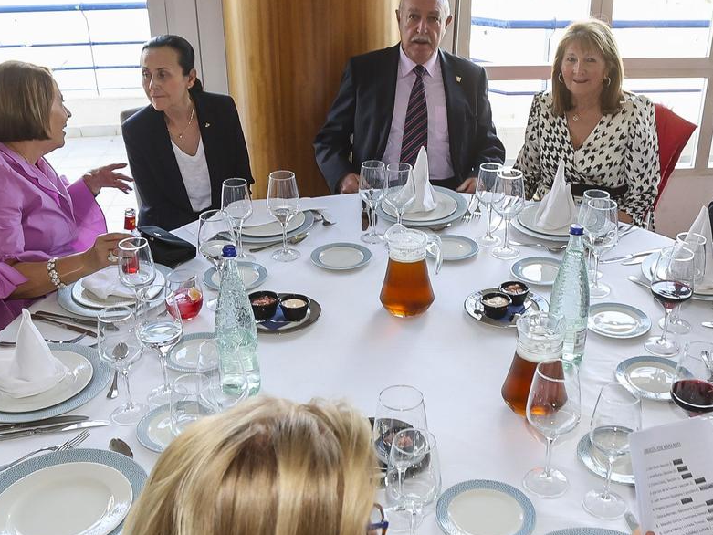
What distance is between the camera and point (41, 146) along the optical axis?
2654 mm

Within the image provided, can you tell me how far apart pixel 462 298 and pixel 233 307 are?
679 mm

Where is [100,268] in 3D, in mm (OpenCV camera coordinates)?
(-701, 9, 2301)

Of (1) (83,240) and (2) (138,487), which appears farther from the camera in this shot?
(1) (83,240)

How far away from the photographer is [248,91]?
13.8 ft

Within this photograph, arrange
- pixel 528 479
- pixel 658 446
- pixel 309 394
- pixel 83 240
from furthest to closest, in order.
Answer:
1. pixel 83 240
2. pixel 309 394
3. pixel 528 479
4. pixel 658 446

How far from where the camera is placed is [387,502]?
51.4 inches

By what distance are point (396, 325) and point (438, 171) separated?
6.13ft

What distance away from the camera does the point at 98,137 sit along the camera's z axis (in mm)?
7632

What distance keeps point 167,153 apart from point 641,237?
1824mm

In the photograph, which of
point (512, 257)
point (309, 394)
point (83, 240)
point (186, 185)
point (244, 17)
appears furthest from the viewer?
point (244, 17)

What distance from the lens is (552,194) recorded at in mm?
2507

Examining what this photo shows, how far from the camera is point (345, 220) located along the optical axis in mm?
2648

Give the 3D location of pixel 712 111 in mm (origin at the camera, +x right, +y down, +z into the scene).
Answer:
(2069, -894, 4740)

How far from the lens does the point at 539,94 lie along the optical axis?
3.32 metres

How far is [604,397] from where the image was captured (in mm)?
1633

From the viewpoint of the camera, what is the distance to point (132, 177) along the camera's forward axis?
126 inches

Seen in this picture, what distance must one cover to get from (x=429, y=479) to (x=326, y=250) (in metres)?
1.14

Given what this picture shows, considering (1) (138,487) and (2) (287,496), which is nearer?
(2) (287,496)

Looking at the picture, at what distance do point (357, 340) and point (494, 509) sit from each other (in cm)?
64

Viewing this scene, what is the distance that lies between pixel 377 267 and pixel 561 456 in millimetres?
922

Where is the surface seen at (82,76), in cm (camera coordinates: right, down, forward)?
(-241, -167, 750)

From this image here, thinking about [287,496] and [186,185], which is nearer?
[287,496]
